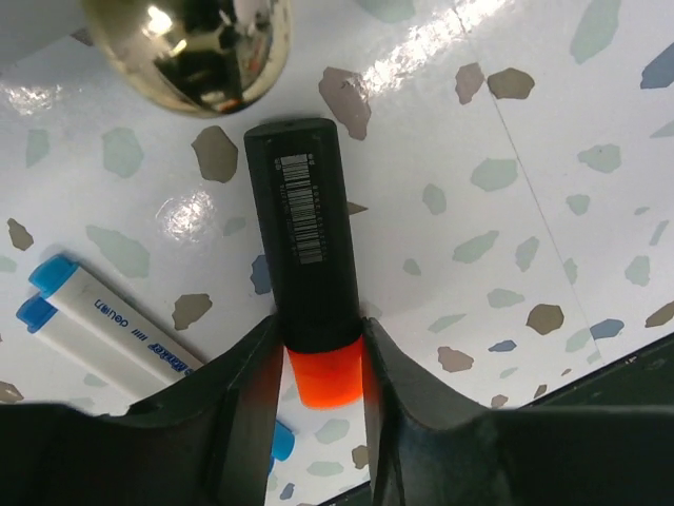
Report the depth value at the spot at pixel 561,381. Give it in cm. 19.2 cm.
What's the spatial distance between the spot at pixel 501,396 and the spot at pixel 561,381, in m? 0.029 m.
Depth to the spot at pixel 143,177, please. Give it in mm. 115 mm.
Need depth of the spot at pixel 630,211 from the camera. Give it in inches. 5.6 in.
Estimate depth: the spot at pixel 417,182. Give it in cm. 12.7 cm.
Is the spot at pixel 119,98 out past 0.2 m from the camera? No.
